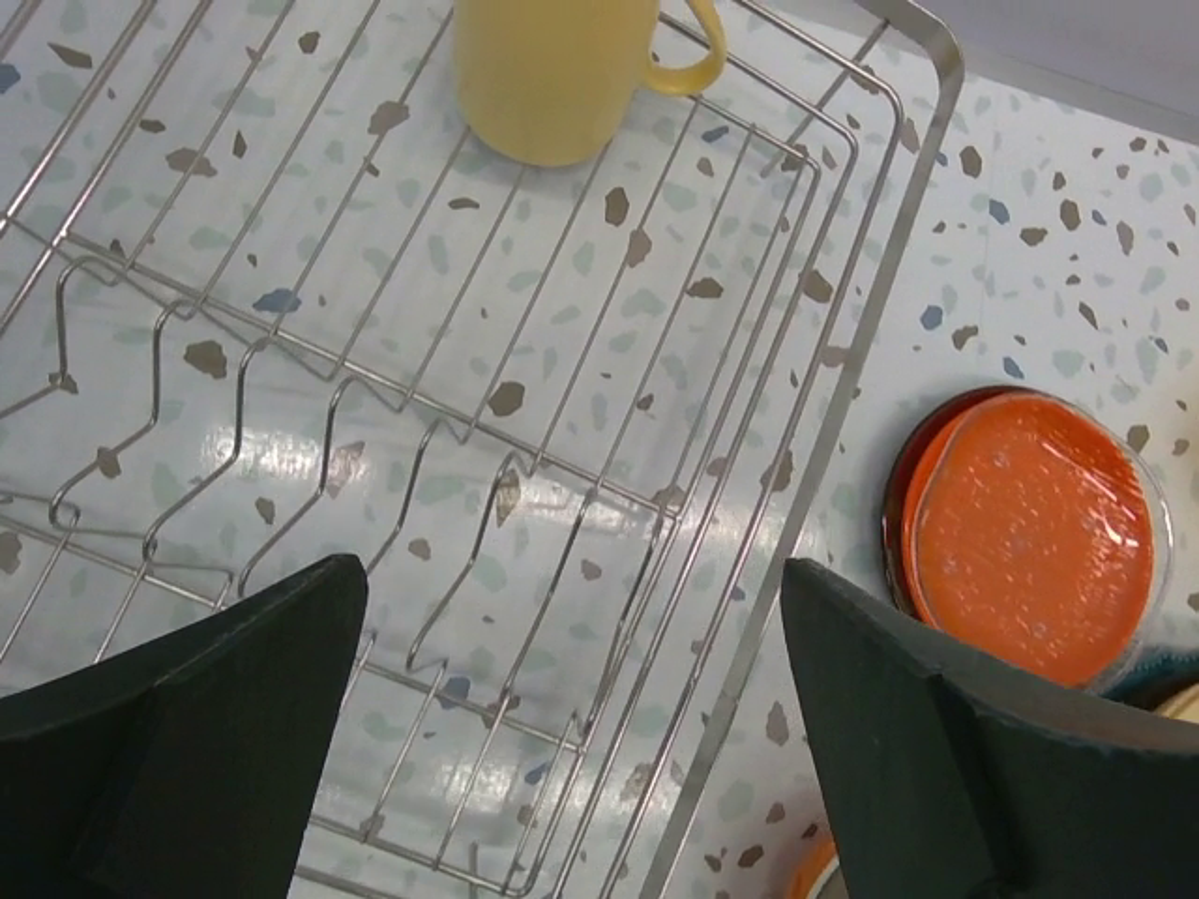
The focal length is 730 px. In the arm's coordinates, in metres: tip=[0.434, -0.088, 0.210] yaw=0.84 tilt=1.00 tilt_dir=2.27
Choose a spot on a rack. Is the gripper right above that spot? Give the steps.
Rack: pixel (484, 379)
Spot straight below the gripper: (499, 567)
Offset right in the picture ≈ -0.009 m
Offset up in the picture ≈ 0.086 m
Picture right, in the arm's axes = (cos(yaw), sin(yaw)) = (cos(0.84), sin(0.84)) = (0.667, 0.745)
Picture up, in the arm's axes = (-sin(yaw), cos(yaw)) = (-0.745, 0.667)
Move = offset right × picture right + offset up × picture up = -0.009 × (0.667, 0.745) + 0.086 × (-0.745, 0.667) = (-0.070, 0.051) m
Target = tip + move = (0.434, -0.088) + (-0.070, 0.051) = (0.364, -0.037) m
Length of the move = √((-0.070)² + 0.051²) = 0.087 m
Lined up (within 0.02 m)? 0.087 ≥ 0.02, so no
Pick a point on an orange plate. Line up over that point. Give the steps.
Orange plate: pixel (1025, 510)
Spot straight below the gripper: (499, 567)
Offset right in the picture ≈ 0.270 m
Offset up in the picture ≈ 0.028 m
Picture right, in the arm's axes = (cos(yaw), sin(yaw)) = (cos(0.84), sin(0.84)) = (0.667, 0.745)
Picture up, in the arm's axes = (-sin(yaw), cos(yaw)) = (-0.745, 0.667)
Move = offset right × picture right + offset up × picture up = 0.270 × (0.667, 0.745) + 0.028 × (-0.745, 0.667) = (0.159, 0.220) m
Target = tip + move = (0.434, -0.088) + (0.159, 0.220) = (0.593, 0.132) m
Length of the move = √(0.159² + 0.220²) = 0.271 m
Lined up before moving (within 0.02 m)? 0.271 ≥ 0.02, so no
